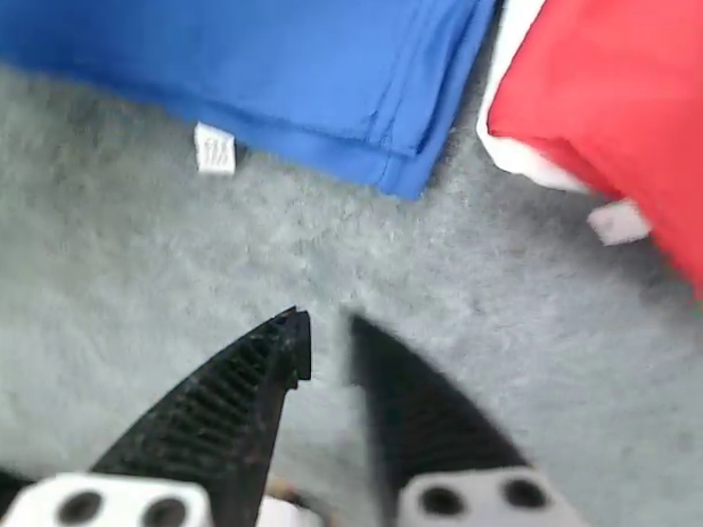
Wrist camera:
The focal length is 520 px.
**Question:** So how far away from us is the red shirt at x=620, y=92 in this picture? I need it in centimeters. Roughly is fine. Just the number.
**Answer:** 15

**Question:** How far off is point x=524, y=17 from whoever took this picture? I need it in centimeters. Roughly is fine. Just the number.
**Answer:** 17

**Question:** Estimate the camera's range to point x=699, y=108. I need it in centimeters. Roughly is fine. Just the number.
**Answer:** 15

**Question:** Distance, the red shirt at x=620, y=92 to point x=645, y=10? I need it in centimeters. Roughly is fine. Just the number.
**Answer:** 3

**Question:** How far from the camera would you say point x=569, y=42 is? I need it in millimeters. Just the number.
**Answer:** 150

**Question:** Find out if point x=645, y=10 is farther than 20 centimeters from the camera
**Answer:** No

